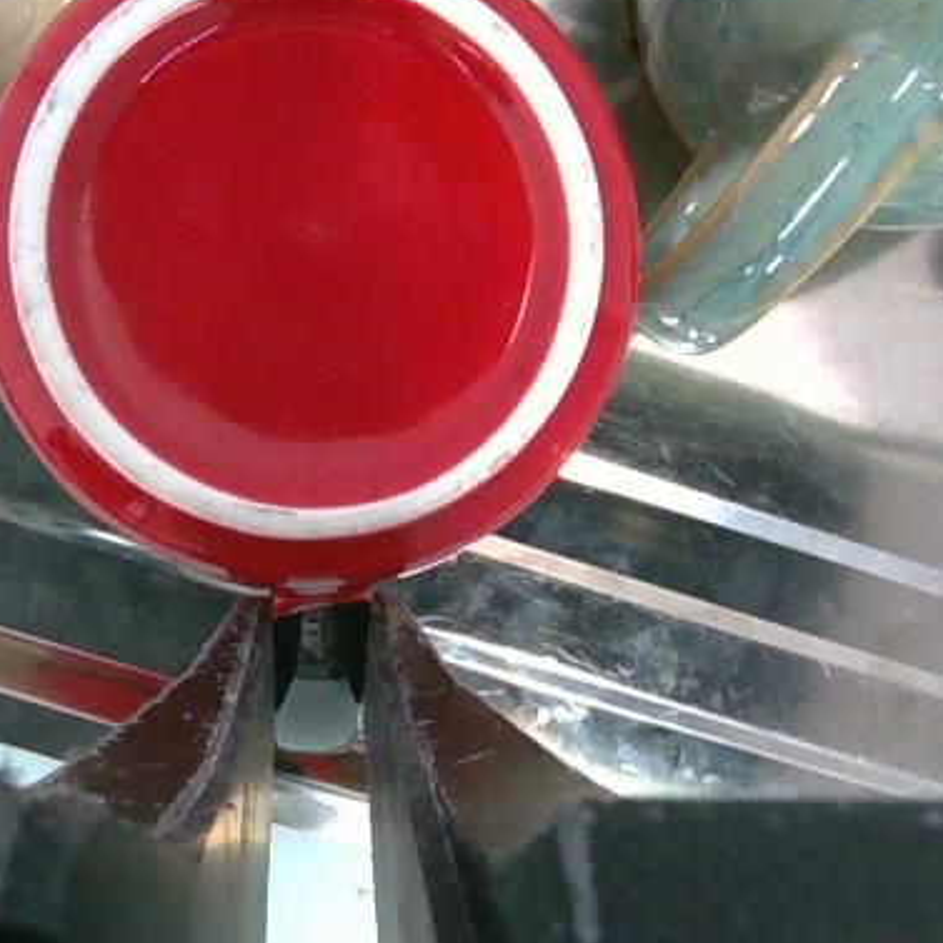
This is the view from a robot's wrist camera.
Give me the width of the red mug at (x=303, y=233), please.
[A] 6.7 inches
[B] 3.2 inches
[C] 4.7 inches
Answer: [B] 3.2 inches
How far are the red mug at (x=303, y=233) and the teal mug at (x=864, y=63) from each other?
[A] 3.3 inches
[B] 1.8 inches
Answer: [A] 3.3 inches
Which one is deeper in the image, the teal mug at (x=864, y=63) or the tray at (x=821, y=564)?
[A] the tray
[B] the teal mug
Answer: [A] the tray
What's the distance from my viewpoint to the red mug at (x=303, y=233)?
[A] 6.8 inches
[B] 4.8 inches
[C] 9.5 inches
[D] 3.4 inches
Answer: [B] 4.8 inches
